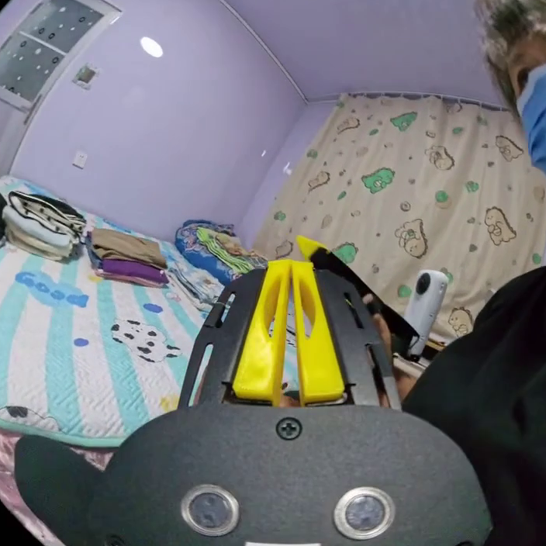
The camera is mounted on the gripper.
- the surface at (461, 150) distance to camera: 1.16 metres
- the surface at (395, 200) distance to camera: 1.45 metres
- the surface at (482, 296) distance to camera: 0.97 metres
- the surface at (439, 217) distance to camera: 1.23 metres
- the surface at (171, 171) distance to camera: 1.88 metres
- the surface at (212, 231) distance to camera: 2.21 metres
